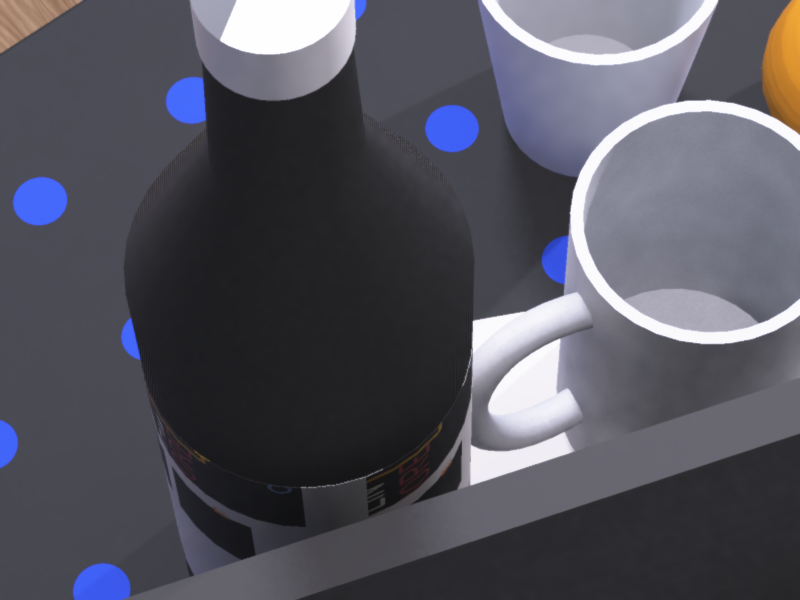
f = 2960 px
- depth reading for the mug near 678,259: 82.2 centimeters
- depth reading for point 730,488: 65.6 centimeters
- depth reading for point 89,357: 83.8 centimeters
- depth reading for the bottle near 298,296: 60.1 centimeters
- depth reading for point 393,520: 63.2 centimeters
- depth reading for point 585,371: 77.1 centimeters
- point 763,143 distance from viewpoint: 75.2 centimeters
